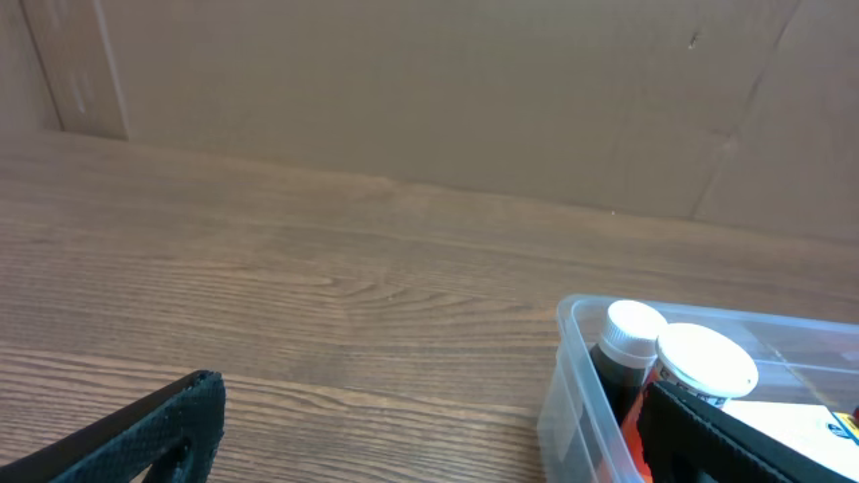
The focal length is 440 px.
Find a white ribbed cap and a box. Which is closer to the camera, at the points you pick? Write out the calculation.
White ribbed cap: at (634, 328), depth ≈ 20.9 cm
Box: at (803, 350), depth ≈ 27.0 cm
Comparison: 20.9 < 27.0
Answer: white ribbed cap
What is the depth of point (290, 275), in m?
0.394
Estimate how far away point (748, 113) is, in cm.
55.5
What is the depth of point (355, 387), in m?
0.298
